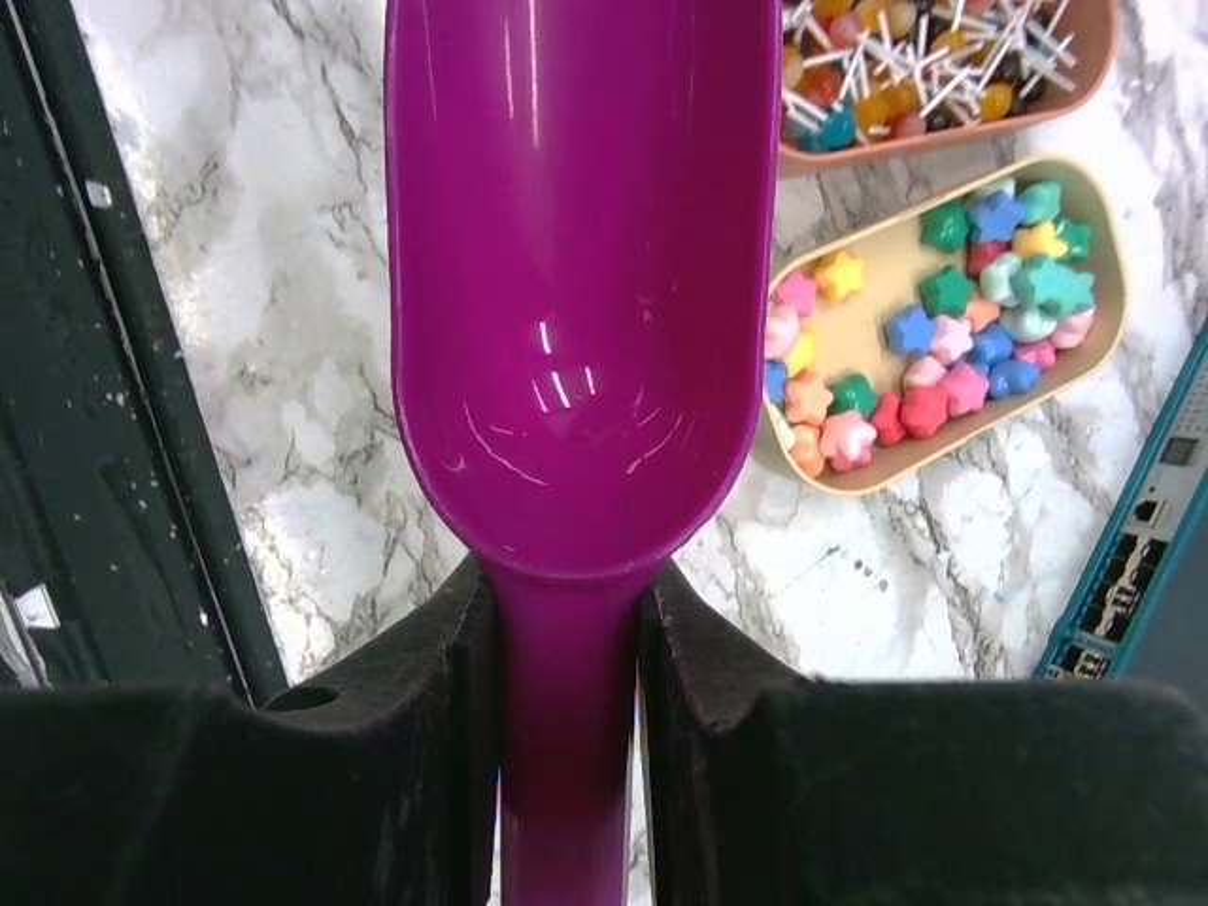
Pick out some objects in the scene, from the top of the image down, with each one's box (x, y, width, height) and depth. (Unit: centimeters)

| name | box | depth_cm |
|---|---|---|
| beige oval bowl | [763, 157, 364, 339] | 34.0 |
| colorful star bead | [1017, 181, 46, 45] | 32.7 |
| colorful star bead | [970, 193, 57, 49] | 32.7 |
| colorful star bead | [921, 200, 49, 53] | 33.5 |
| colorful star bead | [1012, 221, 56, 39] | 32.6 |
| colorful star bead | [814, 251, 50, 51] | 31.9 |
| colorful star bead | [919, 266, 55, 51] | 33.6 |
| colorful star bead | [774, 272, 43, 47] | 31.2 |
| colorful star bead | [885, 304, 51, 53] | 33.3 |
| colorful star bead | [931, 315, 41, 51] | 33.8 |
| colorful star bead | [902, 355, 46, 36] | 33.6 |
| colorful star bead | [938, 362, 51, 55] | 33.1 |
| colorful star bead | [785, 370, 49, 57] | 32.4 |
| colorful star bead | [830, 372, 46, 47] | 33.1 |
| colorful star bead | [900, 385, 48, 55] | 32.7 |
| colorful star bead | [870, 393, 36, 52] | 33.5 |
| colorful star bead | [819, 410, 57, 51] | 32.0 |
| colorful star bead | [791, 425, 34, 53] | 32.3 |

